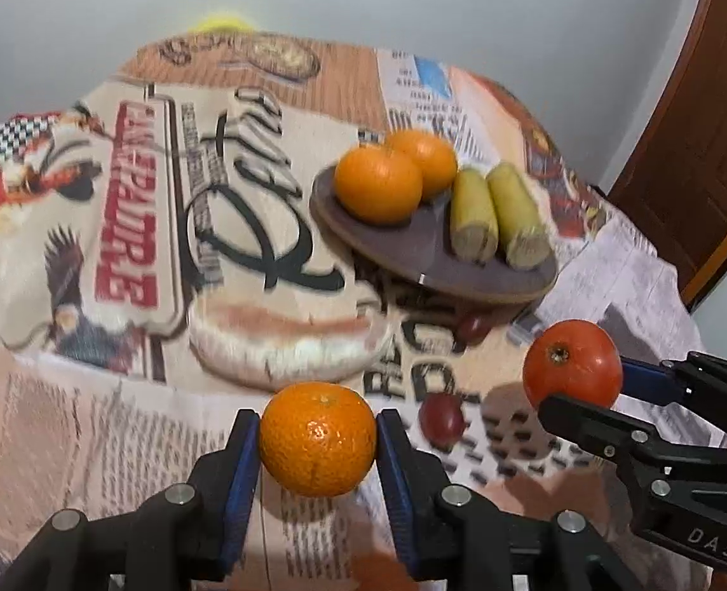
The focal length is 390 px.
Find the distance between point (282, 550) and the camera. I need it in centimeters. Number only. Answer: 12.1
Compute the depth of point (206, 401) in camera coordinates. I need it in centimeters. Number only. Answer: 16.6
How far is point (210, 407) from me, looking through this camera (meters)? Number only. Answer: 0.164
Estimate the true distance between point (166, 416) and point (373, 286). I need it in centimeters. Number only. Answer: 13.8
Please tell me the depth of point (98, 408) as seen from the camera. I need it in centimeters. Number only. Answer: 13.2
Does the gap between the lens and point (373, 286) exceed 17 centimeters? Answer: Yes
